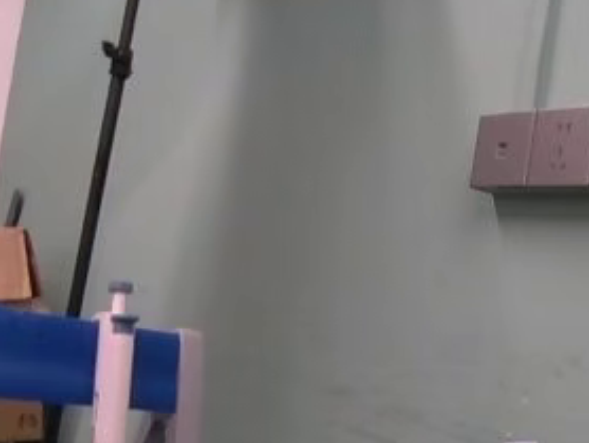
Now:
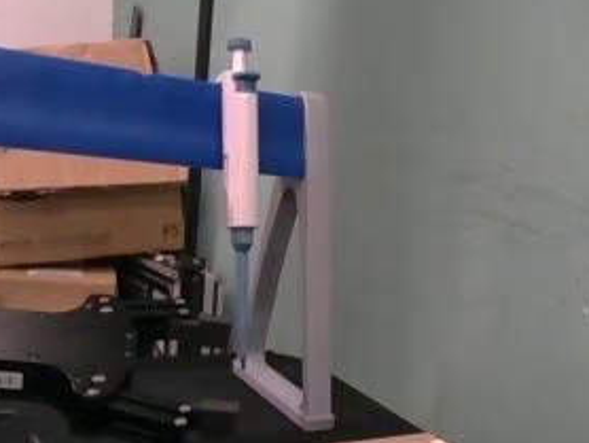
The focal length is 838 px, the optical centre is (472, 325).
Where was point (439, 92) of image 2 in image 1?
[316, 309]
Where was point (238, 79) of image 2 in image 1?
[116, 321]
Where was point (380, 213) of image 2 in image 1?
[251, 420]
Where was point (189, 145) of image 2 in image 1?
[59, 382]
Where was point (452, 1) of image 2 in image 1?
[332, 227]
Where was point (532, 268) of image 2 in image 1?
out of view
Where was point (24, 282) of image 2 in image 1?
out of view
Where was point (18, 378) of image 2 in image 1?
out of view
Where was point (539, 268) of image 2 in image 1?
out of view
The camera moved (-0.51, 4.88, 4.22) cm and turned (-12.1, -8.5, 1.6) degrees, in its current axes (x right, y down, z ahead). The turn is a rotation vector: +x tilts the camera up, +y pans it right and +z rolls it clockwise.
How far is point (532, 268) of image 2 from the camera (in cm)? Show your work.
Match in image 1: out of view, so can't triangulate
Depth by eye ≈ 101.8 cm
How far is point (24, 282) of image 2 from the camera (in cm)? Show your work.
Match in image 1: out of view, so can't triangulate
Depth by eye ≈ 168.0 cm
